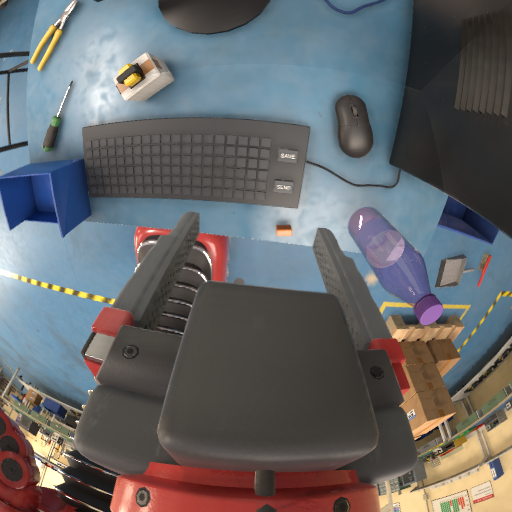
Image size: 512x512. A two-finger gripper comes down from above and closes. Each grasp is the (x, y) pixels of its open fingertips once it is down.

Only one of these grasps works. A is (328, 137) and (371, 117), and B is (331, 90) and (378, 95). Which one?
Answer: A

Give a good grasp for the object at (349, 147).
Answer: [[329, 130], [371, 123]]

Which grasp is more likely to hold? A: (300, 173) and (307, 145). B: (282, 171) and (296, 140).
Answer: B

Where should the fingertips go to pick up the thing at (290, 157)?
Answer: [[280, 173], [294, 137]]

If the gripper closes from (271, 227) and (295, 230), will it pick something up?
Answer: Yes

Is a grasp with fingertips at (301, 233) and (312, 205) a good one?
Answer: No

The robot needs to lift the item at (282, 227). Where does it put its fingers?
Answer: [[282, 240], [287, 215]]

